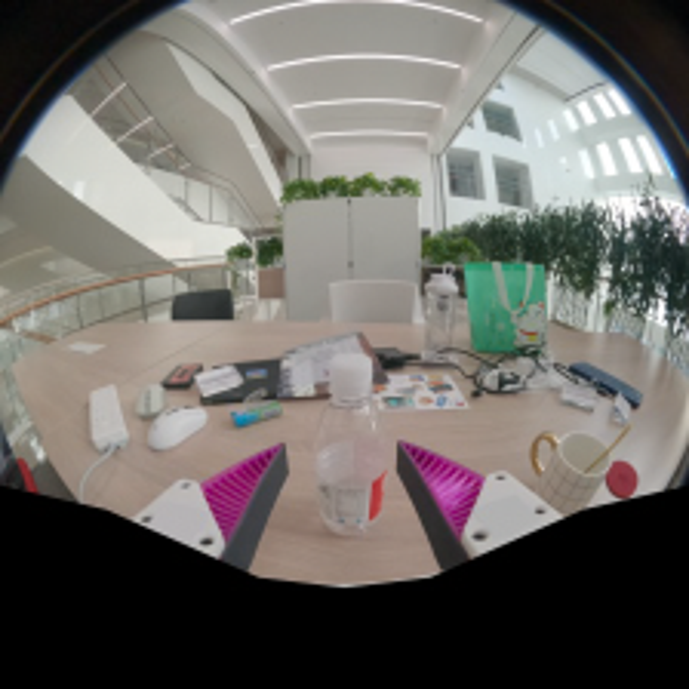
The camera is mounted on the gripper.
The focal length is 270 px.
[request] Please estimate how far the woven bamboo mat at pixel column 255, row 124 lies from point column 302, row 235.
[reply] not in view
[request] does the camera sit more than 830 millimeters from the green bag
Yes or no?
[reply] no
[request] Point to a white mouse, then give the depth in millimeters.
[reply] column 179, row 429, 332 millimeters
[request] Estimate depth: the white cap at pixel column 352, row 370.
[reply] 174 millimeters
